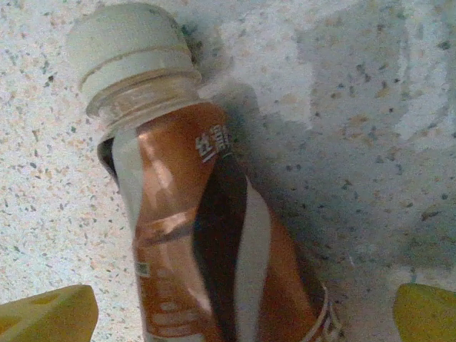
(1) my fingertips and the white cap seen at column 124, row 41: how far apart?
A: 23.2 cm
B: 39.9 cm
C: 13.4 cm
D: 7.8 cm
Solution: D: 7.8 cm
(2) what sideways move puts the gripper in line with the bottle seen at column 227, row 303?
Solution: left 0.4 cm
